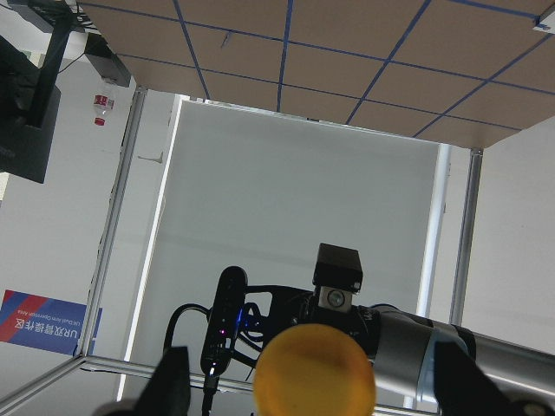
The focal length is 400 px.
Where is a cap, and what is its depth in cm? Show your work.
Position in the image: (316, 373)
Edges: (256, 370), (372, 370)
Apparent size = 372 - 256 = 116 px
Real size ≈ 4.1 cm
Distance from the camera = focal length * real size / apparent size = 400 * 4.1 / 116 = 14.1 cm
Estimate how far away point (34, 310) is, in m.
2.283
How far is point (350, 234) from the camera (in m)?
2.372
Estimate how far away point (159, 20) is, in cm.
91.4
